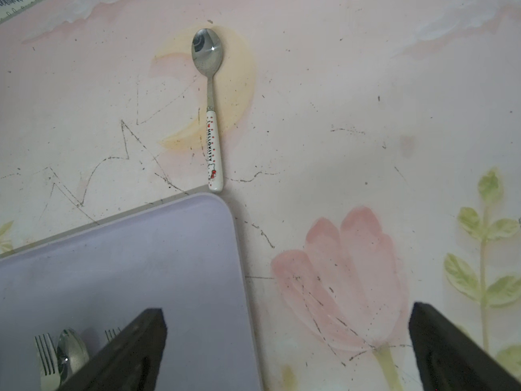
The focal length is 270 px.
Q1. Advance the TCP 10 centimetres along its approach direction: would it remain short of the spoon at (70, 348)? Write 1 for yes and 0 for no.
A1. 0

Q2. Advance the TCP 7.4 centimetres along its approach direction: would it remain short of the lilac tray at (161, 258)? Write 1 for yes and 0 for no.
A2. 1

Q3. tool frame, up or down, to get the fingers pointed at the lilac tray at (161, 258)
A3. Move the gripper down.

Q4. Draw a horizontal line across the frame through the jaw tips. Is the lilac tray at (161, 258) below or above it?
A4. The lilac tray at (161, 258) appears above the jaw tips in the frame.

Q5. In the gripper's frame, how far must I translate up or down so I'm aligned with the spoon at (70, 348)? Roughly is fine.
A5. Shift 0.16 metres down.

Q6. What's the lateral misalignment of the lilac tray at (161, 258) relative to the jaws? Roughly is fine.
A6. That's 0.12 metres to the left.

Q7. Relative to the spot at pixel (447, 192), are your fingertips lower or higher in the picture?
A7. The fingertips are lower in the picture.

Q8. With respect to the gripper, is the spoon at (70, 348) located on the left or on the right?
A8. Left, judging by the image.

